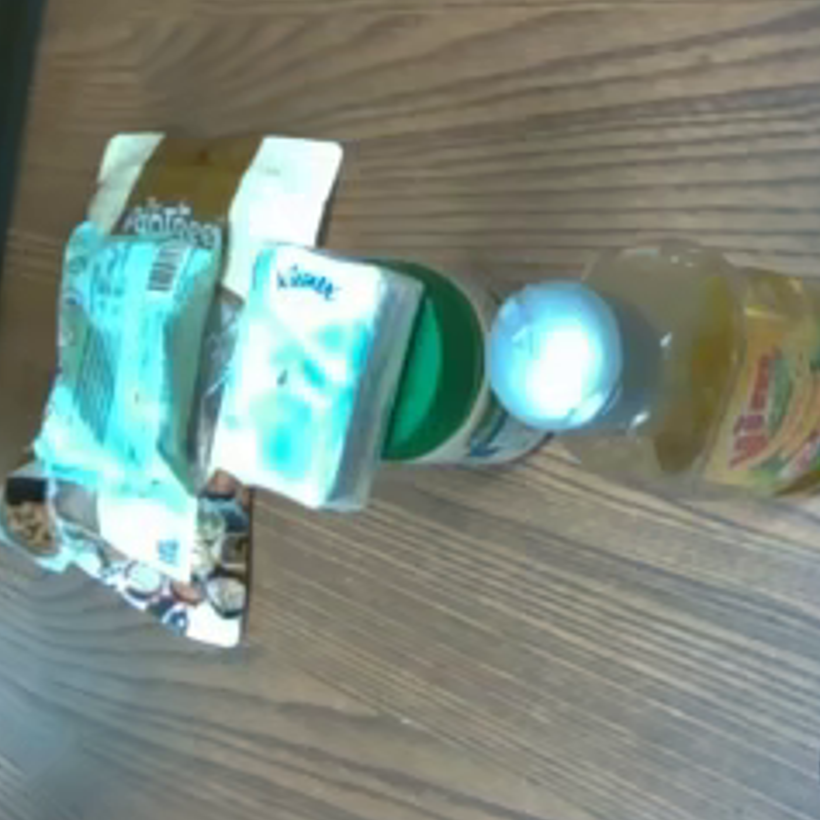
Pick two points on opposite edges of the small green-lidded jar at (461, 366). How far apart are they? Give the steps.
Physical size ≈ 6.1 cm
Edges: (460, 277), (463, 460)
Size in pixels = √((463 - 460)² + (460 - 277)²) = 183 px
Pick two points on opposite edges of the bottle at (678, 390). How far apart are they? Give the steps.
Physical size ≈ 5.5 cm
Edges: (648, 483), (722, 260)
Size in pixels = √((722 - 648)² + (483 - 260)²) = 235 px
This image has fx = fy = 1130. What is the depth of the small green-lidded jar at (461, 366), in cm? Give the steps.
Depth = focal length × physical size / size in pixels = 1130 × 6.1 / 183 = 37.7 cm
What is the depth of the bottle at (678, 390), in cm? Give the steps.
Depth = focal length × physical size / size in pixels = 1130 × 5.5 / 235 = 26.4 cm
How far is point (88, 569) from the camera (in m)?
0.530
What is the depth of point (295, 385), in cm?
34.6
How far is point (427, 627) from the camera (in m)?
0.435
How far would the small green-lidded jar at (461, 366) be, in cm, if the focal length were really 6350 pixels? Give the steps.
Depth = focal length × physical size / size in pixels = 6350 × 6.1 / 183 = 211.7 cm
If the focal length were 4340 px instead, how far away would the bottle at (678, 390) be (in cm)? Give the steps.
Depth = focal length × physical size / size in pixels = 4340 × 5.5 / 235 = 101.6 cm
